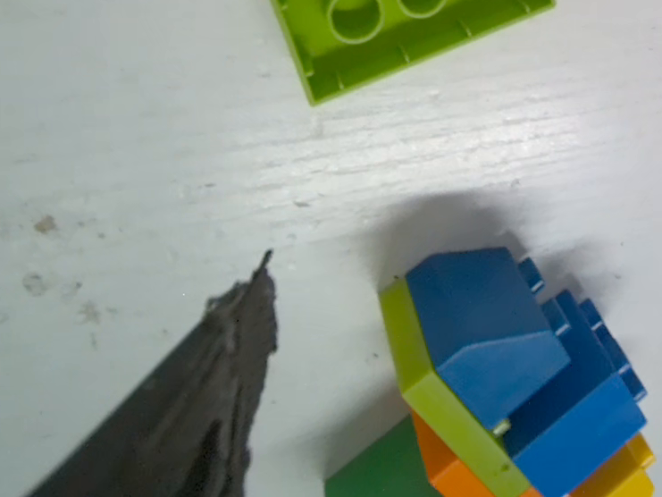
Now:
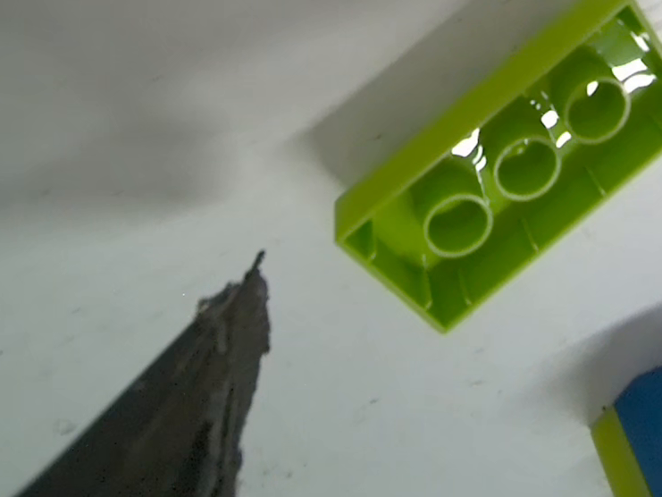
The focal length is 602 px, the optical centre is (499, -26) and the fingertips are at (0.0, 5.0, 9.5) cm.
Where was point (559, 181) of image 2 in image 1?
[441, 11]
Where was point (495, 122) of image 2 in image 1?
out of view
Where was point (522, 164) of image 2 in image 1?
out of view
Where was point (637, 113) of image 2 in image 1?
out of view
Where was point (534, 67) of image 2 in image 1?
out of view
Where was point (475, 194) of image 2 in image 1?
out of view
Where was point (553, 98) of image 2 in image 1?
out of view
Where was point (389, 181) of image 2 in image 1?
out of view
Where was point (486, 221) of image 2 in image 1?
[378, 19]
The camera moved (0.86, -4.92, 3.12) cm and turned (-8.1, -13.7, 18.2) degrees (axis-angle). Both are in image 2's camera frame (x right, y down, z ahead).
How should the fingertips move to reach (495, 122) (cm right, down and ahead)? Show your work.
Same point in image 1: out of view, so can't triangulate
Depth: about 11.3 cm
Right of the camera: about -0.1 cm
Down from the camera: about 2.6 cm
Offset = (right, down, depth) - fingertips = (-0.1, 2.6, 11.3) - (0.0, 5.0, 9.5) = (-0.1, -2.4, 1.8) cm
Would closing now pinch that exact spot? no
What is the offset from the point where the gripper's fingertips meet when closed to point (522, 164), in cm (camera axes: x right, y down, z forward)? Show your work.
Same point in image 1: out of view, so can't triangulate
Depth: about 11.5 cm
Right of the camera: about 0.4 cm
Down from the camera: about 3.4 cm
Offset = (right, down, depth) - fingertips = (0.4, 3.4, 11.5) - (0.0, 5.0, 9.5) = (0.4, -1.6, 2.0) cm
Would closing now pinch that exact spot? no
